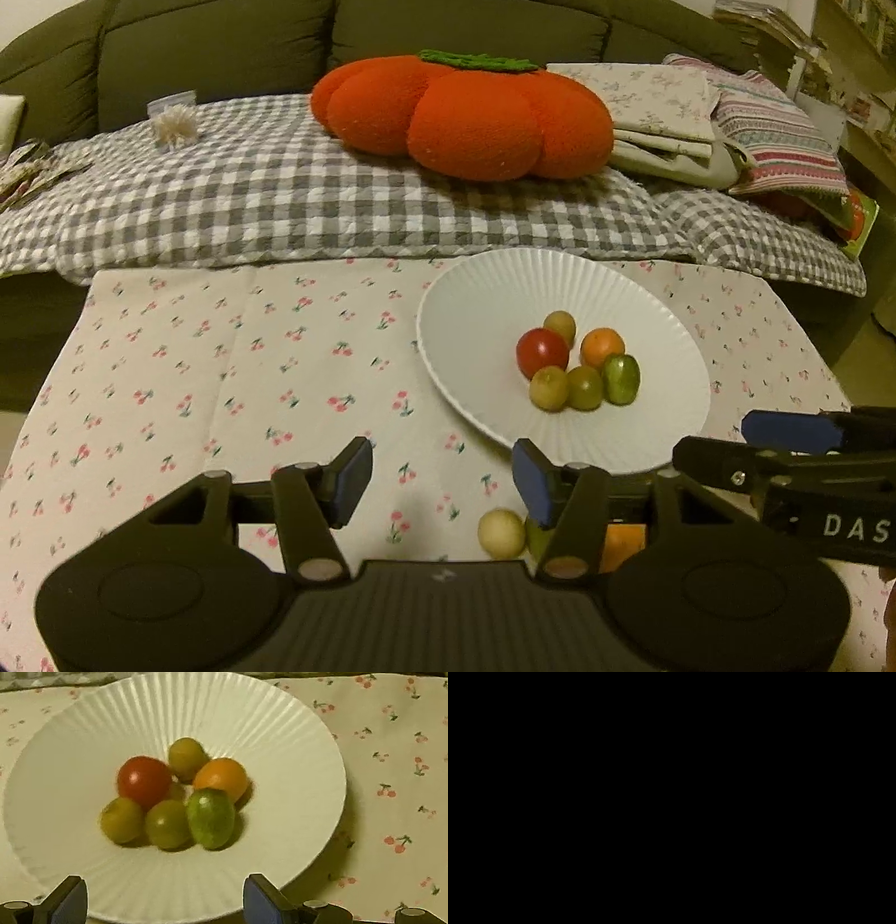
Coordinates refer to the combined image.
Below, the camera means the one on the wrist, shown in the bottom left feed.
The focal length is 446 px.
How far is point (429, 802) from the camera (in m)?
0.267
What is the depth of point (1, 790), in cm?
33.4
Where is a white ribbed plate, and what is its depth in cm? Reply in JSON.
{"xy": [105, 747], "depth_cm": 32.0}
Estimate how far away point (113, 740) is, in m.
0.324
